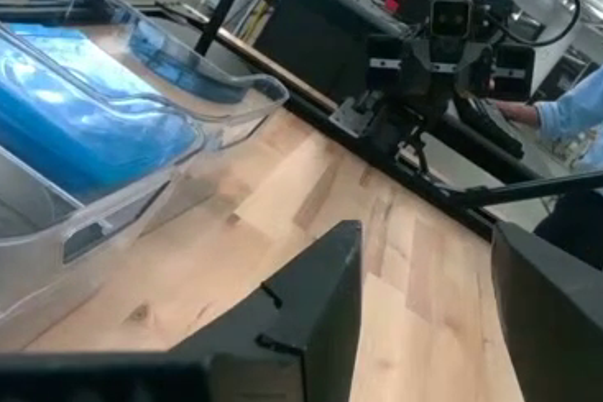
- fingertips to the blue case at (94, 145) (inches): 11.5
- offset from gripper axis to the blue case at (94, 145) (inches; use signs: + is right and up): (-7.5, -2.1)
